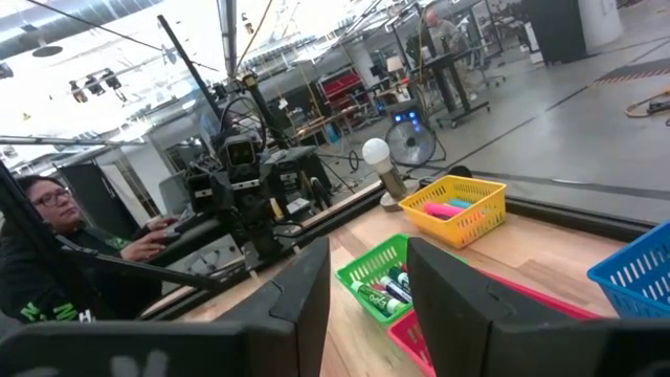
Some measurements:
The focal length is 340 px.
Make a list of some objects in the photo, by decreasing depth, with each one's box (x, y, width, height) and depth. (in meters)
- office chair: [472, 43, 35, 45]; 4.670 m
- white lamp: [386, 56, 18, 17]; 4.433 m
- black fan: [385, 101, 54, 66]; 3.719 m
- white light bulb: [362, 138, 31, 36]; 0.698 m
- white lamp: [362, 138, 46, 74]; 0.698 m
- pink eraser: [424, 203, 41, 15]; 0.564 m
- green plastic basket: [336, 234, 76, 92]; 0.474 m
- yellow plastic basket: [400, 176, 106, 72]; 0.471 m
- marker: [380, 276, 31, 27]; 0.445 m
- marker: [351, 281, 53, 33]; 0.410 m
- red plastic basket: [387, 271, 213, 106]; 0.319 m
- blue plastic basket: [587, 222, 83, 96]; 0.271 m

